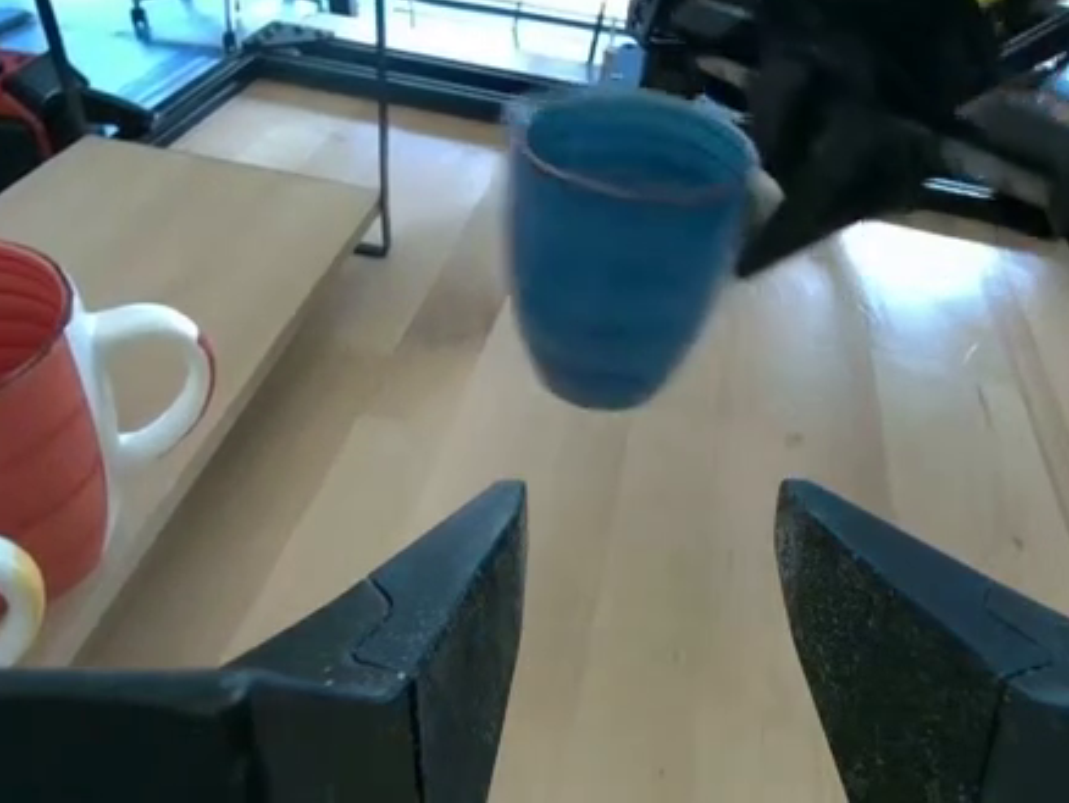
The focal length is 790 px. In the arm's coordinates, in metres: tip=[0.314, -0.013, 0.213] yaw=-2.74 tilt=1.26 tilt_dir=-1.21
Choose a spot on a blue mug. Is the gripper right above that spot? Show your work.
Blue mug: pixel (621, 255)
Going straight down, the gripper lands: below the picture
Offset right in the picture ~ 0.011 m
Offset up in the picture ~ 0.158 m
Picture right, in the arm's axes = (cos(yaw), sin(yaw)) = (cos(-2.74), sin(-2.74)) = (-0.920, -0.391)
Picture up, in the arm's axes = (-sin(yaw), cos(yaw)) = (0.391, -0.920)
Move = offset right * picture right + offset up * picture up = 0.011 * (-0.920, -0.391) + 0.158 * (0.391, -0.920) = (0.052, -0.150) m
Target = tip + move = (0.314, -0.013) + (0.052, -0.150) = (0.366, -0.163) m
Distance to move = sqrt(0.052**2 + (-0.150)**2) = 0.159 m
Lined up (within 0.02 m)? 0.159 >= 0.02, so no
